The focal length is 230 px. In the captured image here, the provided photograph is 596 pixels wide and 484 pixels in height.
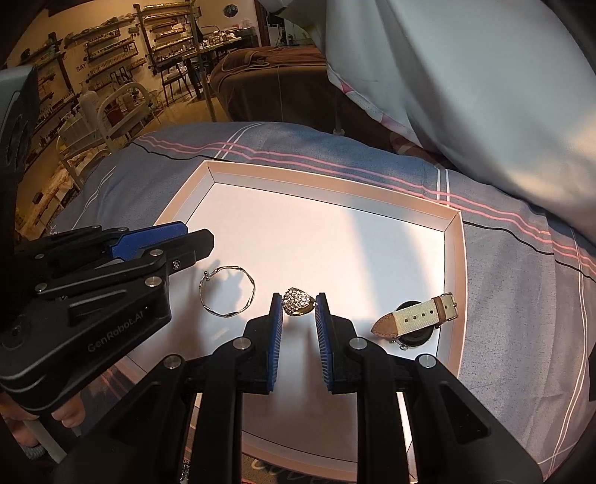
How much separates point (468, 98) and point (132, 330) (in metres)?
0.373

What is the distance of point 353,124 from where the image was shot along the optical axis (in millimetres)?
482

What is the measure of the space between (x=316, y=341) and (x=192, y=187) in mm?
215

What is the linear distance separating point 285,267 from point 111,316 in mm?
166

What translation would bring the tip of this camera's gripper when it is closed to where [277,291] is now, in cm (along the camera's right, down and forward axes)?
(-1.8, 0.8, 7.0)

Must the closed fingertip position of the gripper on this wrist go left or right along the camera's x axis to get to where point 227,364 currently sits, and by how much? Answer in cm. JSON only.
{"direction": "left", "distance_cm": 2.4}

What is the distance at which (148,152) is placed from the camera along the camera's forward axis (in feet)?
1.211

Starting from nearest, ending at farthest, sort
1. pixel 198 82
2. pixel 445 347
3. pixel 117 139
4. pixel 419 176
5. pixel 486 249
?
1. pixel 445 347
2. pixel 486 249
3. pixel 419 176
4. pixel 117 139
5. pixel 198 82

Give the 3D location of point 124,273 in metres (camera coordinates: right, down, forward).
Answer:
(-0.069, 0.013, 0.073)

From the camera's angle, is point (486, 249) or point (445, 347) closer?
point (445, 347)

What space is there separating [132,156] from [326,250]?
1.450 feet

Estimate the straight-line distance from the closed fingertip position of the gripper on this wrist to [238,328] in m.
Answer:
0.083

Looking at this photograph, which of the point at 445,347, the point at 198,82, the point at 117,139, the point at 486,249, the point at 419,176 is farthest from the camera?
the point at 198,82

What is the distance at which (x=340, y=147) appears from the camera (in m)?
0.303

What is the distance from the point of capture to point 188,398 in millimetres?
57

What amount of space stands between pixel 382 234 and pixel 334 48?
1.014 feet

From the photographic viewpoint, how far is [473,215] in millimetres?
214

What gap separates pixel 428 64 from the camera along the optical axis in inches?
7.58

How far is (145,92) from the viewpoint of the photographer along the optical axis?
0.695m

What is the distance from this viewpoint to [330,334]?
8.5cm

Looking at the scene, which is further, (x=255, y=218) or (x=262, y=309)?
(x=255, y=218)

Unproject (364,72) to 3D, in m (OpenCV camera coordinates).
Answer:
(0.109, -0.271, 0.285)

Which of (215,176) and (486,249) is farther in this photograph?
(215,176)

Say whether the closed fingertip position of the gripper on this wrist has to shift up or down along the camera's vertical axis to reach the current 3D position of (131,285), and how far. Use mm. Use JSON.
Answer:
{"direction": "up", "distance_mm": 20}

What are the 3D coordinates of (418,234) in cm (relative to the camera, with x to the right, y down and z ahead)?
(12.8, -0.6, 21.7)

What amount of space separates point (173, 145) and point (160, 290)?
408mm

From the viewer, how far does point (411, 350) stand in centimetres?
15.9
